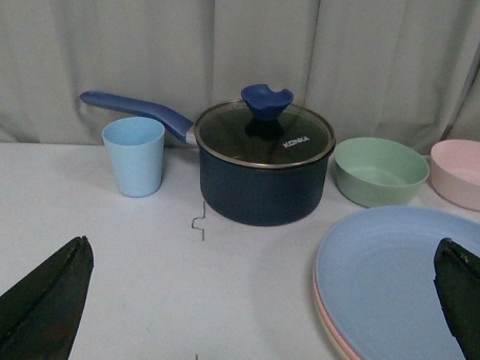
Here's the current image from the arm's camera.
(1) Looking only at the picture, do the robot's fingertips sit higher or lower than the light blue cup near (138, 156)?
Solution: lower
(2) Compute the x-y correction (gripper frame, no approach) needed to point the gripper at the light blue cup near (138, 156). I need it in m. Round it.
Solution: 0.10 to the left, 0.19 down
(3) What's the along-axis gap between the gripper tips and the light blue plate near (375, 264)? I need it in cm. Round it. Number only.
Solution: 24
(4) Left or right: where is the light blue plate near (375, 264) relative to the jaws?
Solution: right
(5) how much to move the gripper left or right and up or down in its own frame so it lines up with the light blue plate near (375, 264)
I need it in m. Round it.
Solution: 0.16 to the right, 0.25 down
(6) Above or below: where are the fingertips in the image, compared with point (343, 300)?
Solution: above
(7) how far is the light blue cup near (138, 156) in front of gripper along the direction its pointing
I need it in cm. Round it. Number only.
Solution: 36
